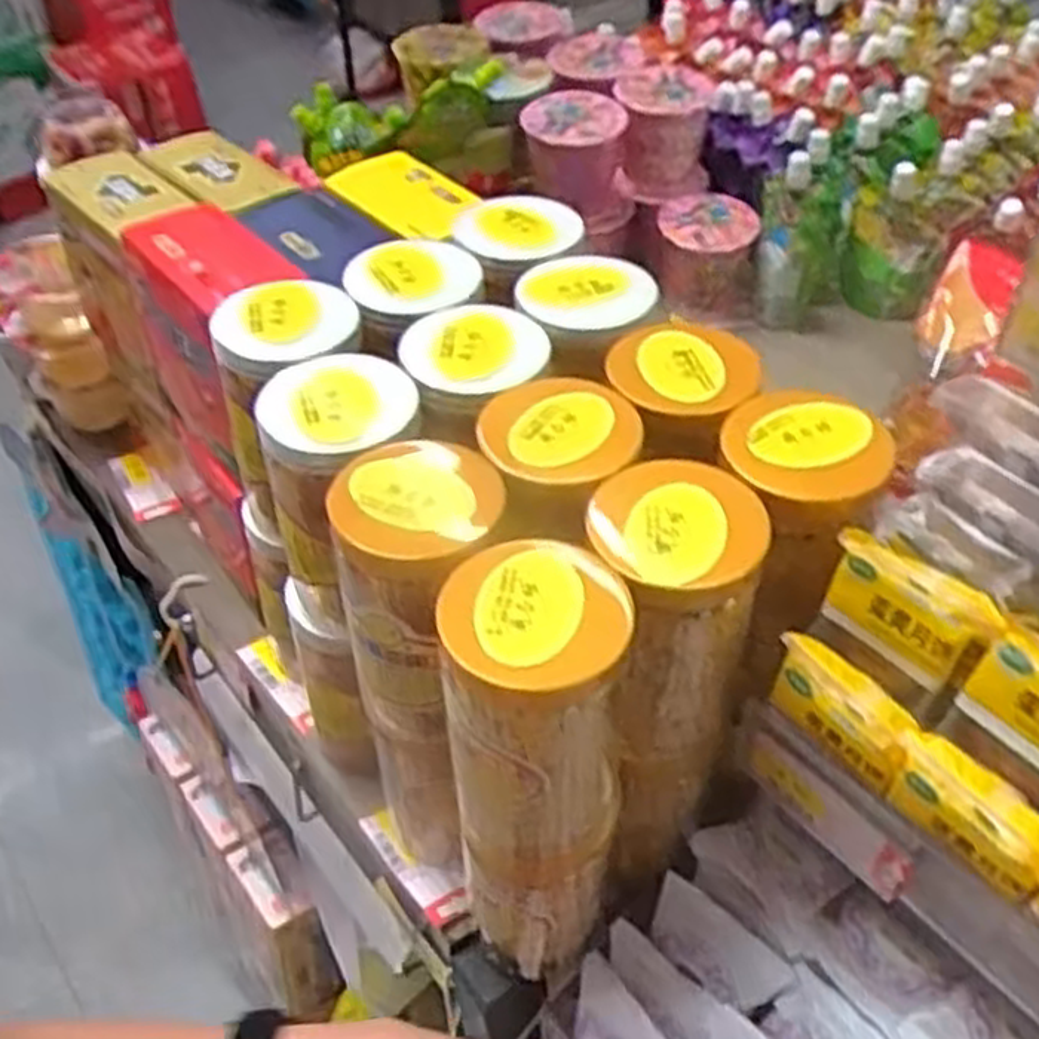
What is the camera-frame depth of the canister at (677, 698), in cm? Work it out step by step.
Edge pixels: (627, 466), (655, 876)
Actual size across the view ≈ 22.2 cm
Size in the image = sqrt((655 - 627)^2 + (876 - 466)^2) = 411 px
Focal length ≈ 1060 px
Depth = focal length * actual size / size in the image = 1060 * 22.2 / 411 = 57.3 cm
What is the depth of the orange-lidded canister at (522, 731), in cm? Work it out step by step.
Edge pixels: (533, 538), (533, 979)
Actual size across the view ≈ 22.5 cm
Size in the image = 979 - 538 = 441 px
Depth = focal length * actual size / size in the image = 1060 * 22.5 / 441 = 54.1 cm
